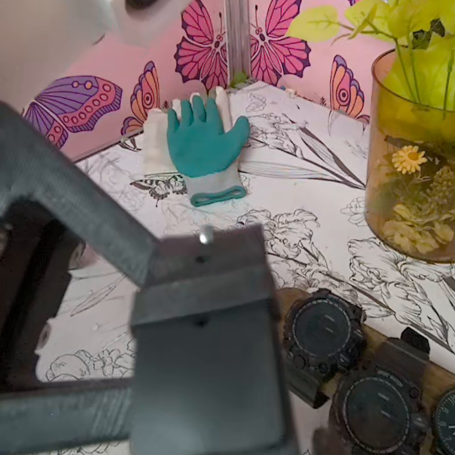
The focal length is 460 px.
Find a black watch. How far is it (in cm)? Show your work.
Position in the image: (379, 414)
Opposite edges: (333, 399), (421, 399)
Size in the image = 421 - 333 = 88 px
Actual size ~ 5.0 cm
Depth = focal length * actual size / size in the image = 460 * 5.0 / 88 = 26.1 cm
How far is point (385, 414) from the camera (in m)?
0.257
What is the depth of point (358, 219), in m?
0.532
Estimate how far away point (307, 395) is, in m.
0.293
